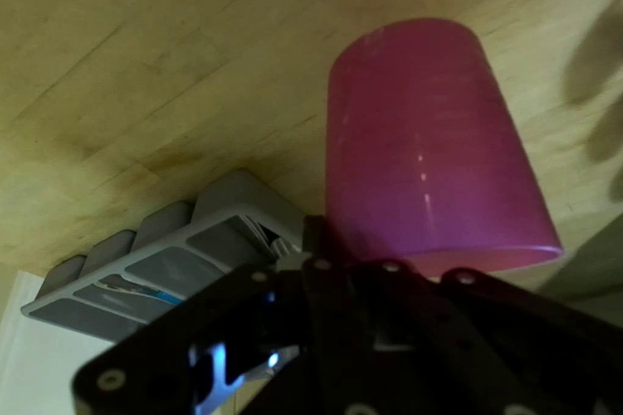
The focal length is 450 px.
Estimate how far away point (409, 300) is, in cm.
10.3
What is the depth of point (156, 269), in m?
0.344
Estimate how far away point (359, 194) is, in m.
0.147
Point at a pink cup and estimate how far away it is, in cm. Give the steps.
Location: (430, 145)
Opposite edges: (325, 196), (515, 125)
Size in pixels = √((515 − 325)² + (196 − 125)²) = 203 px
True size ≈ 6.7 cm
Depth = focal length × true size / size in pixels = 450 × 6.7 / 203 = 14.9 cm
